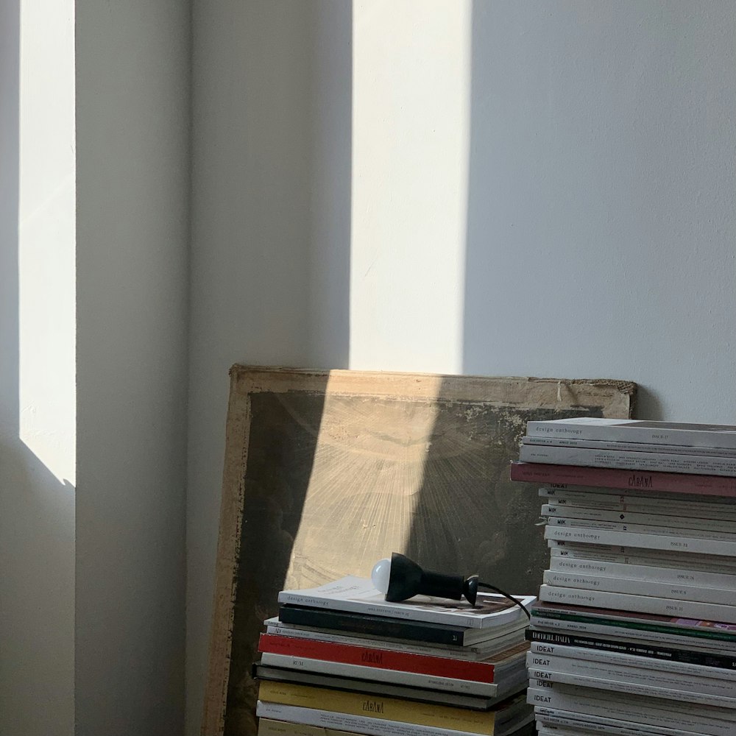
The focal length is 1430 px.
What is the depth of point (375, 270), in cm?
225.0
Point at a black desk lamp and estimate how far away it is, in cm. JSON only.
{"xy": [426, 583], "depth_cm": 187.8}
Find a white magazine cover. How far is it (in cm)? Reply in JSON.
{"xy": [408, 608], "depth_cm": 183.8}
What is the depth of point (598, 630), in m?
1.729
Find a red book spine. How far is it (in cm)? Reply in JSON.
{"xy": [377, 658], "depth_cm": 182.7}
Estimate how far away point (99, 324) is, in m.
2.205
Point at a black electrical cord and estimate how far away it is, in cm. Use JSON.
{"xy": [506, 596], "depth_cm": 192.3}
